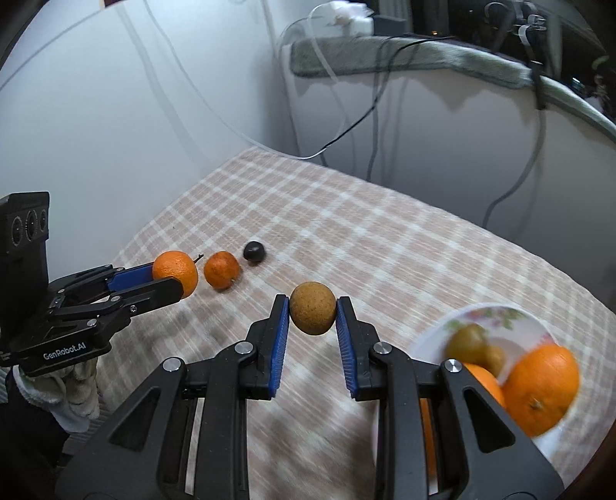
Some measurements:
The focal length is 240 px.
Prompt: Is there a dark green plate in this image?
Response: no

Prompt: Point to a round brown fruit, then give the depth in m.
Response: (312, 307), 0.109 m

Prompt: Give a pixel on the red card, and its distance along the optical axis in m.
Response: can't see any red card

